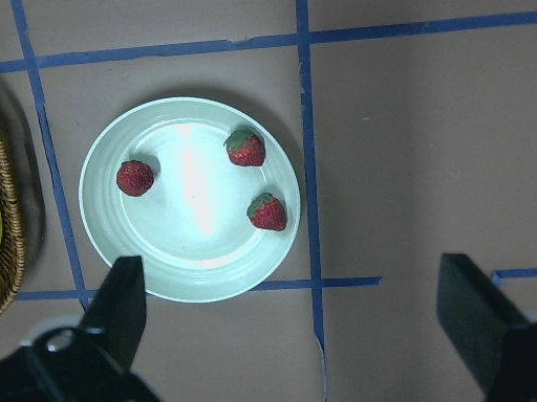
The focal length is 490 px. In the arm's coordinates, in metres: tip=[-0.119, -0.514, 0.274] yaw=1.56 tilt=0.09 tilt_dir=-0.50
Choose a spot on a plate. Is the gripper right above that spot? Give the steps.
Plate: at (196, 240)
Where the gripper would land: (288, 103)
Gap right in the picture ≈ -0.086 m
Gap up in the picture ≈ -0.131 m
Picture right, in the arm's axes = (cos(yaw), sin(yaw)) = (cos(1.56), sin(1.56)) = (0.011, 1.000)
Picture up, in the arm's axes = (-sin(yaw), cos(yaw)) = (-1.000, 0.011)
Move = gap right · picture right + gap up · picture up = -0.086 · (0.011, 1.000) + (-0.131) · (-1.000, 0.011) = (0.130, -0.087) m
New position = tip + move = (-0.119, -0.514) + (0.130, -0.087) = (0.011, -0.601) m
Length of the move = √(0.130² + (-0.087)²) = 0.156 m
Lined up (within 0.02 m)? 0.156 ≥ 0.02, so no
